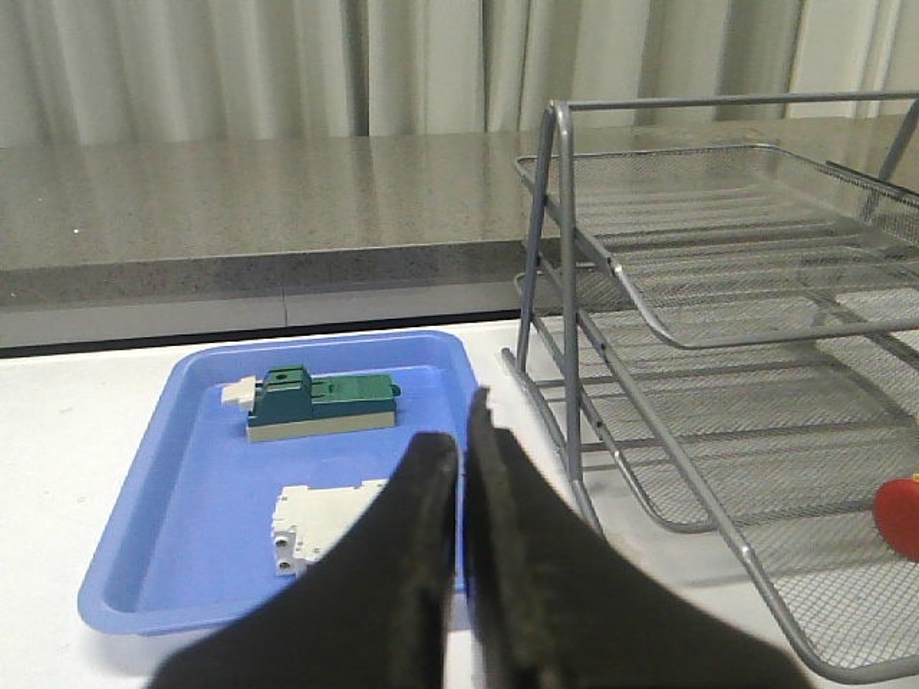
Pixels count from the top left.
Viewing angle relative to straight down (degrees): 62
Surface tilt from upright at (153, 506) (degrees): 27
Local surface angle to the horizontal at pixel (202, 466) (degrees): 2
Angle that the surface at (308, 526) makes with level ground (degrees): 2
